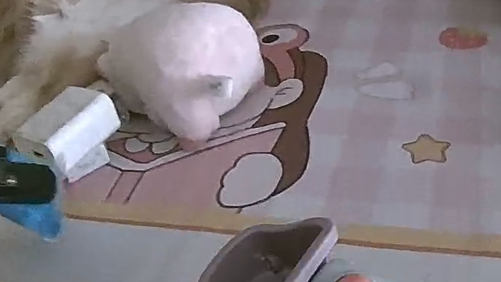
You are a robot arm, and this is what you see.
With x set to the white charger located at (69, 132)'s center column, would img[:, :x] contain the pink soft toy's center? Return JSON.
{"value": "no"}
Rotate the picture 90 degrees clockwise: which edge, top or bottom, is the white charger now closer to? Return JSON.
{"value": "top"}
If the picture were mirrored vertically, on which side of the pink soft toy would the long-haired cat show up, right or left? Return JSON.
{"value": "left"}
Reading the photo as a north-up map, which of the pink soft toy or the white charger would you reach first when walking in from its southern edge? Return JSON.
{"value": "the white charger"}
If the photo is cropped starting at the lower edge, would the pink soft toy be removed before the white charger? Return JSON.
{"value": "no"}
